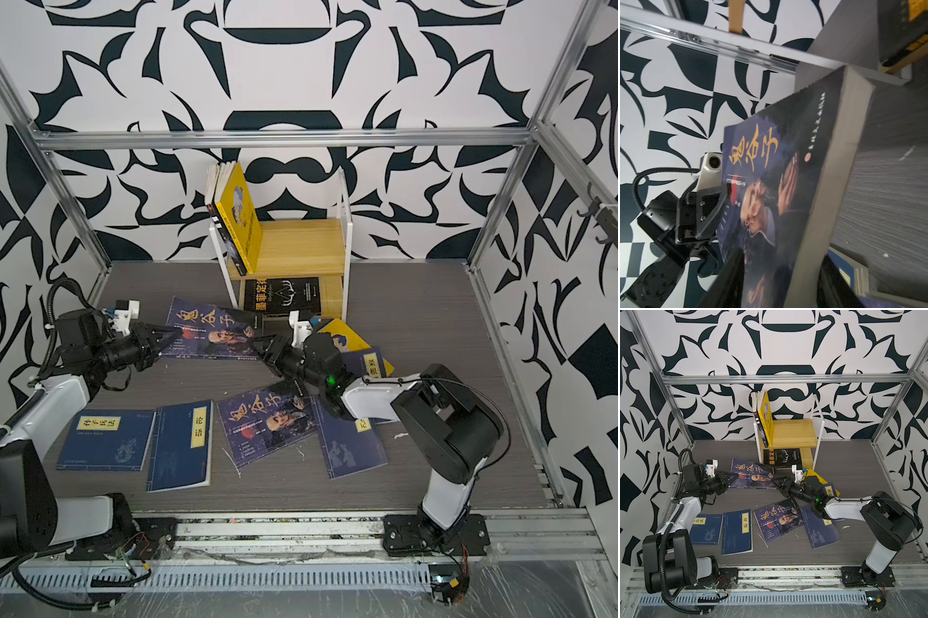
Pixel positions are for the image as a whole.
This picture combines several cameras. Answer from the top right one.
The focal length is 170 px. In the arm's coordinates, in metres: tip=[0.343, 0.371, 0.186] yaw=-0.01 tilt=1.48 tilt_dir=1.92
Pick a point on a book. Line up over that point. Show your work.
Book: at (783, 187)
Spot straight below the gripper: (776, 254)
Error right in the image ≈ 0.024 m
Error up in the image ≈ 0.025 m
Image right, in the arm's axes = (cos(yaw), sin(yaw)) = (cos(-0.01), sin(-0.01)) = (1.000, -0.010)
Image up, in the arm's axes = (-sin(yaw), cos(yaw)) = (0.010, 1.000)
Move = error right × image right + error up × image up = 0.024 × (1.000, -0.010) + 0.025 × (0.010, 1.000) = (0.024, 0.025) m
Goal = tip + move = (0.343, 0.371) + (0.024, 0.025) = (0.367, 0.396) m
Length of the move = √(0.024² + 0.025²) = 0.035 m
Already lined up (within 0.02 m)? 0.035 ≥ 0.02, so no
